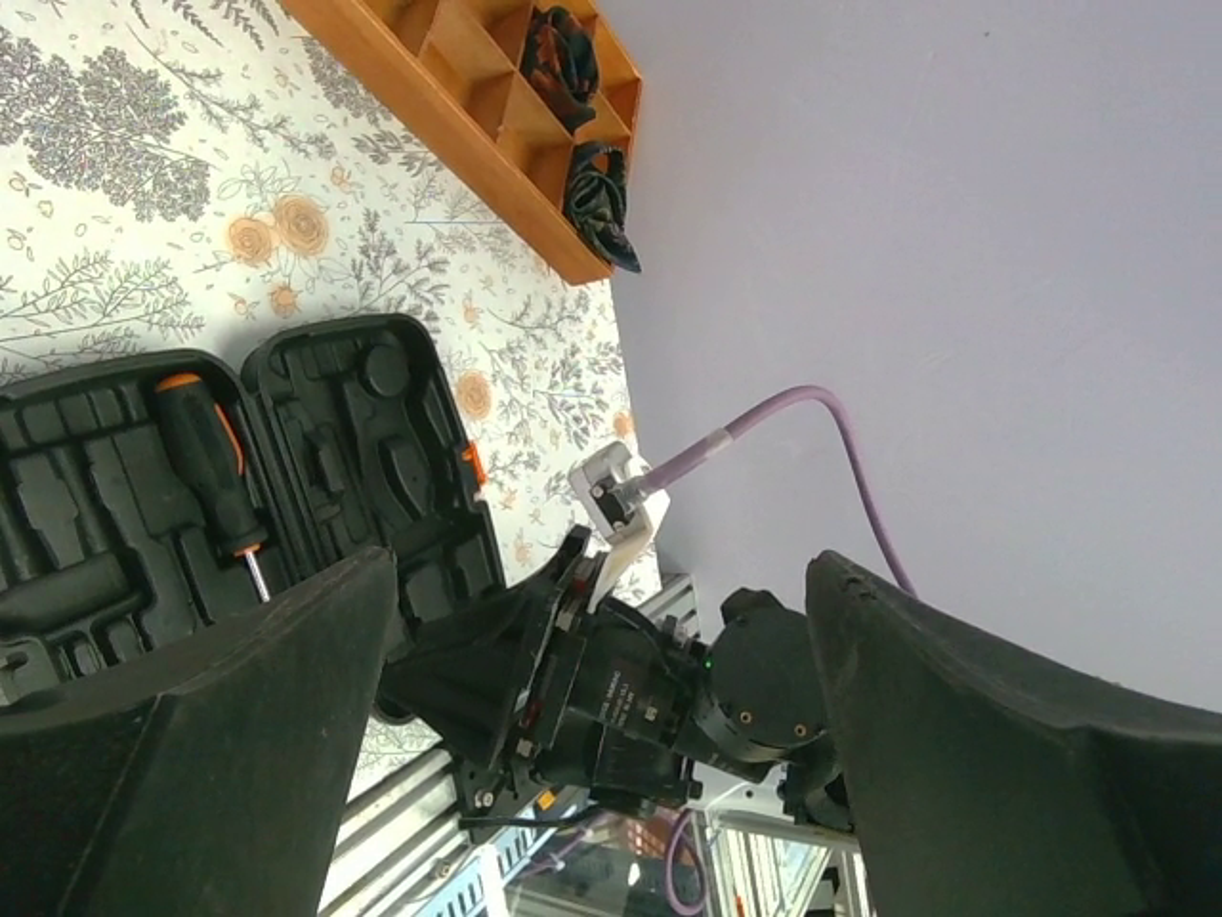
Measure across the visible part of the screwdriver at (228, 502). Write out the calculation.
Physical size ≈ 12.1 cm
Opposite edges: (170, 376), (267, 586)
Apparent size = √((267 - 170)² + (586 - 376)²) = 231 px
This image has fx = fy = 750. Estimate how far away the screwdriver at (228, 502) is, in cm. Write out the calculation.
Depth = focal length · physical size / apparent size = 750 · 12.1 / 231 = 39.3 cm
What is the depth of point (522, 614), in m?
0.34
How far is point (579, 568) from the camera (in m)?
0.37
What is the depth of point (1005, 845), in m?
0.07
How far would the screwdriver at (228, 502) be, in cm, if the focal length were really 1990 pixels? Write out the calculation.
Depth = focal length · physical size / apparent size = 1990 · 12.1 / 231 = 104.2 cm
